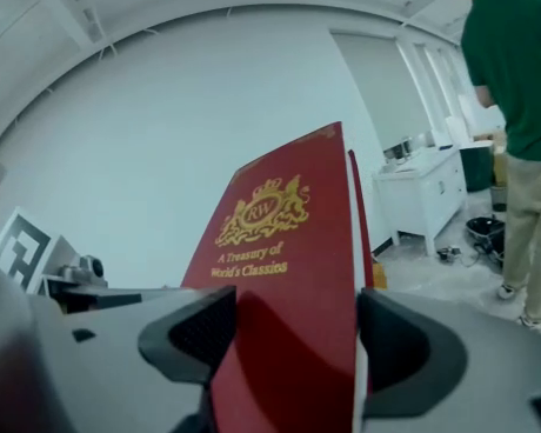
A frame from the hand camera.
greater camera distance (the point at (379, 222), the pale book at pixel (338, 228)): Not found
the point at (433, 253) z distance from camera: 115.0 centimetres
